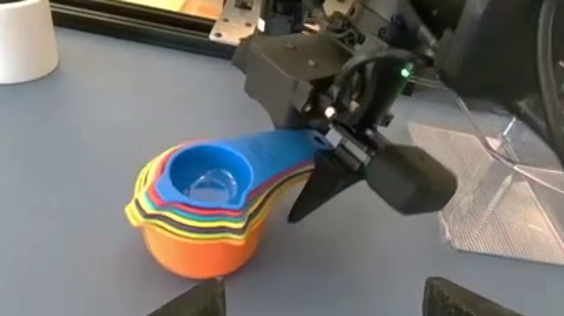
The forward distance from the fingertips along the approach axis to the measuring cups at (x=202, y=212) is 149 millimetres.
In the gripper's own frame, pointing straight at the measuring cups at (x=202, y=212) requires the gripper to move down.
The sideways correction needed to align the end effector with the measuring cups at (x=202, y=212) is 59 millimetres to the left.
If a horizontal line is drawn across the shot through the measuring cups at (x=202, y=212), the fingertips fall below it.
